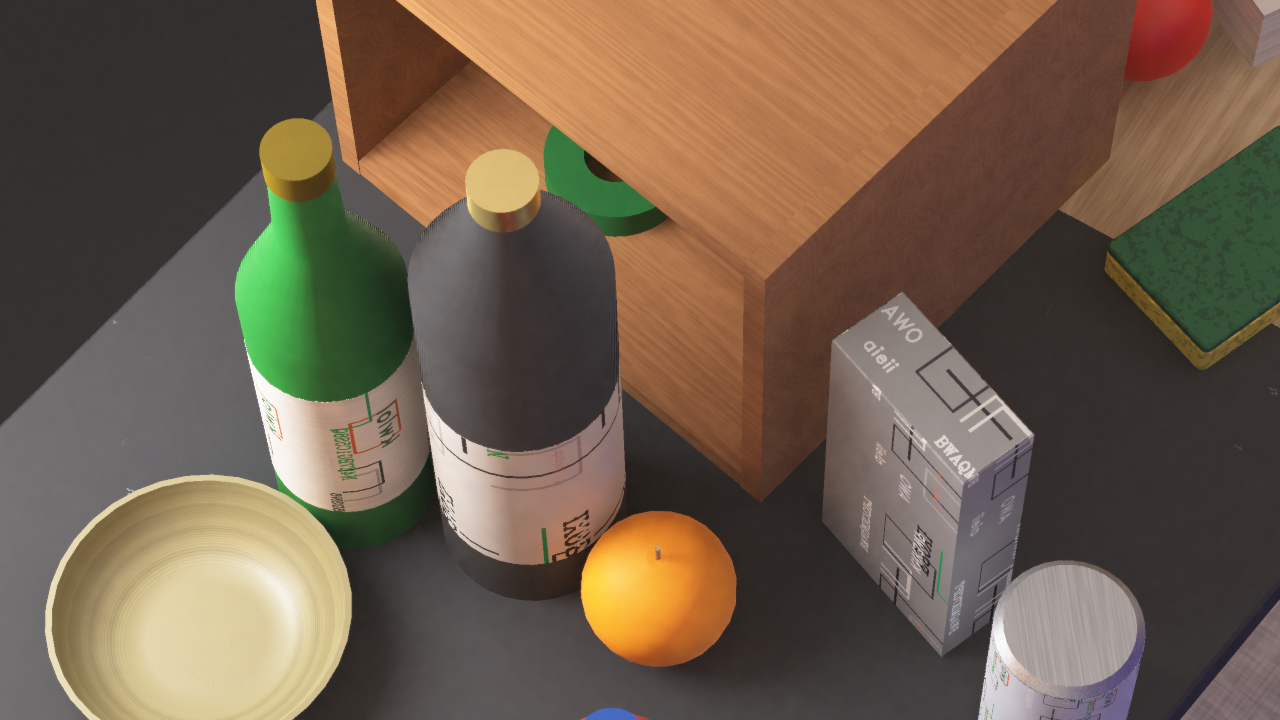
Depth reading at the spot at pixel [1242, 388]?
1.84 metres.
Distance of the spot at pixel [880, 498] from the lens?
1.72 metres.
How far is the box located at [923, 472] from where the picture was taken?
1.65 metres.
distance from camera to the bottle located at [333, 350]?
1.64 metres.
What's the depth of the bowl located at [199, 605] in this frame?
1.79 metres.
depth of the spot at pixel [834, 128]
1.66 metres.
What's the depth to the spot at pixel [162, 523]?
1.79 metres.
The spot at pixel [1092, 147] from the box located at [923, 472], distance?
0.28 metres.
